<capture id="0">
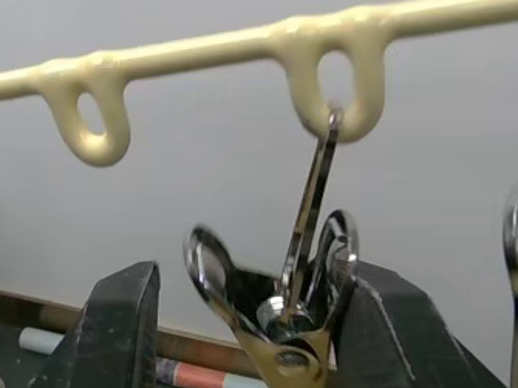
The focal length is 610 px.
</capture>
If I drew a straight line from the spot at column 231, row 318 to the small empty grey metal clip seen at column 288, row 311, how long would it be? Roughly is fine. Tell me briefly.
Around 10mm, point to point.
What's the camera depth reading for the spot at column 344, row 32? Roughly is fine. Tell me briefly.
About 99mm.
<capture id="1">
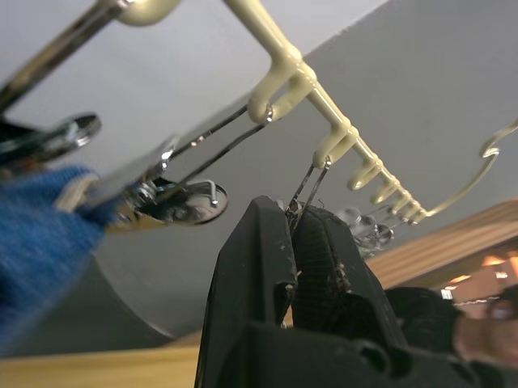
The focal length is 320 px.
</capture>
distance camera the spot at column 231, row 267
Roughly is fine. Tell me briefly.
72mm.
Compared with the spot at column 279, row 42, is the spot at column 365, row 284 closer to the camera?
yes
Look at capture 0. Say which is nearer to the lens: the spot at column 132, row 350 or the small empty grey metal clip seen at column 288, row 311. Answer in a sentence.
It's the spot at column 132, row 350.
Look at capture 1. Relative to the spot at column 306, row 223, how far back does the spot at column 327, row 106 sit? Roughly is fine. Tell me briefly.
About 64mm further away.
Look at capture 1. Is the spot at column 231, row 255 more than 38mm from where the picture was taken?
yes
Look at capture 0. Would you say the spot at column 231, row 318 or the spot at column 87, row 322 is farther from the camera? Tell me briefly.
Farther: the spot at column 231, row 318
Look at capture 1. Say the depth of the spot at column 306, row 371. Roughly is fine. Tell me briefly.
Estimated at 46mm.
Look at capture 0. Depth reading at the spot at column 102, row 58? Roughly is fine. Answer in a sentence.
Its depth is about 106mm.
